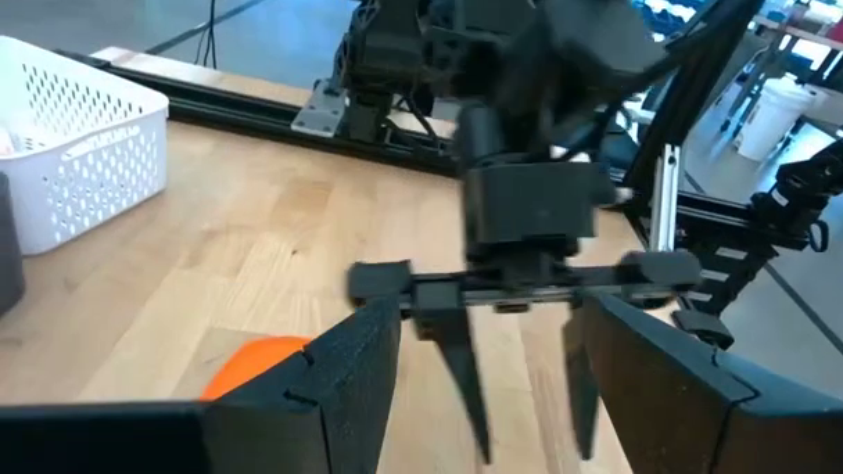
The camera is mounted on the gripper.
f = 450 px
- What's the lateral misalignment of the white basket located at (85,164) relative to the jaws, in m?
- left by 0.268 m
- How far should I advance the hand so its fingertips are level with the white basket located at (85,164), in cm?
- roughly 21.4 cm
